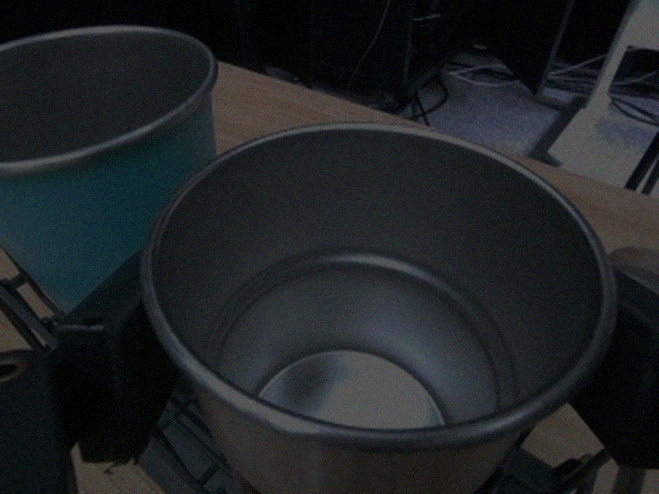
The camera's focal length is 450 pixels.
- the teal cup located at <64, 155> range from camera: 9.6 cm
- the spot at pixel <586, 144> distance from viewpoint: 145.7 cm
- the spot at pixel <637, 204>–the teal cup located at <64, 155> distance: 36.3 cm
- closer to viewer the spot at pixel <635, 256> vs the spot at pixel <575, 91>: the spot at pixel <635, 256>
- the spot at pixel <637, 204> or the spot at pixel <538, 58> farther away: the spot at pixel <538, 58>
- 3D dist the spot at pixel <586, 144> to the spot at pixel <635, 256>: 135.4 cm
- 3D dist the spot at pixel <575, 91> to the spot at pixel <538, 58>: 37.8 cm
